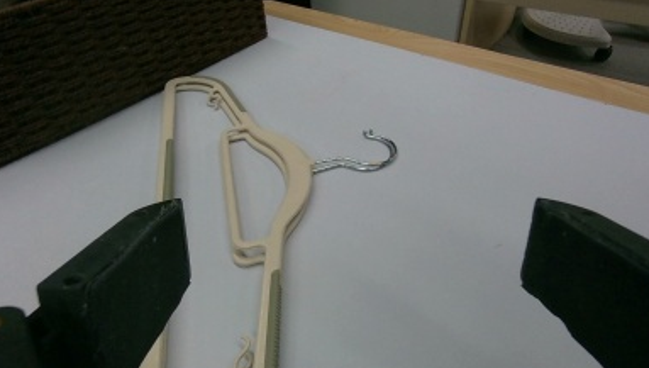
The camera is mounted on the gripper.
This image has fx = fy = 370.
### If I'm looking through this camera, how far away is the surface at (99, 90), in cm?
39.1 cm.

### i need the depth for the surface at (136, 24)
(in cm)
39.3 cm.

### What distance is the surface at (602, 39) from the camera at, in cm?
150.9 cm.

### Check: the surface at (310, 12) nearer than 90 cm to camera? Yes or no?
Yes.

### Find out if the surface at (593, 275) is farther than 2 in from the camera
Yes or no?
Yes.

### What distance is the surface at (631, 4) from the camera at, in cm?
111.0 cm.

